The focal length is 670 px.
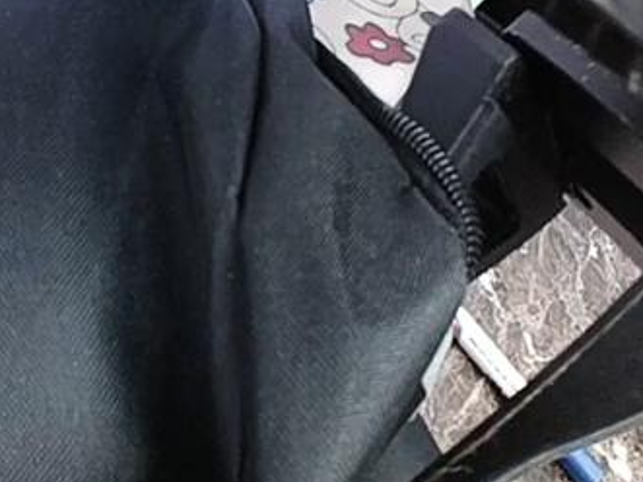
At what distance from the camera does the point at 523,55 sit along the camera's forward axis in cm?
11.3

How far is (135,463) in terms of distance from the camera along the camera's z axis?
0.305 ft

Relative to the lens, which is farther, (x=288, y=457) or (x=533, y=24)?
(x=533, y=24)

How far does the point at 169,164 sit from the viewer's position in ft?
0.341

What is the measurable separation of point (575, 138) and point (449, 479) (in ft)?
0.249

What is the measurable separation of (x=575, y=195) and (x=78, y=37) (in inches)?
4.49

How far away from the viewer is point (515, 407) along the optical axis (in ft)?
0.340

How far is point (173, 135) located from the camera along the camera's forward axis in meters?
0.105

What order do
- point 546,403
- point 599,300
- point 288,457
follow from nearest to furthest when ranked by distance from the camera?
point 288,457 < point 546,403 < point 599,300

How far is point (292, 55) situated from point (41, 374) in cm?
6.7

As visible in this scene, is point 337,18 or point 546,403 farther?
point 337,18

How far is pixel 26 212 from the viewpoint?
9.4cm

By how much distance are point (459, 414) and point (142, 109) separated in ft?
0.604

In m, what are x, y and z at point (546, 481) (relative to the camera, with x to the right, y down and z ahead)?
(0.091, 0.097, 0.248)

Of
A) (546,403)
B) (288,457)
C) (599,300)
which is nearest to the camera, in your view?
(288,457)

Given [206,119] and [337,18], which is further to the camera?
[337,18]

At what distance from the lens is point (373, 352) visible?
8.8cm

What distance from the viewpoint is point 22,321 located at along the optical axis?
89 mm

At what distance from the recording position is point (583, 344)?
0.098m

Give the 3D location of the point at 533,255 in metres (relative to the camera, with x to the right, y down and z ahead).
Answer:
(0.105, 0.008, 0.319)

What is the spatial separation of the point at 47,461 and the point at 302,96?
0.069m

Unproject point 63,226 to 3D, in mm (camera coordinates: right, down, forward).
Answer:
(-39, -2, 96)

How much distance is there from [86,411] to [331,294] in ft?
0.129
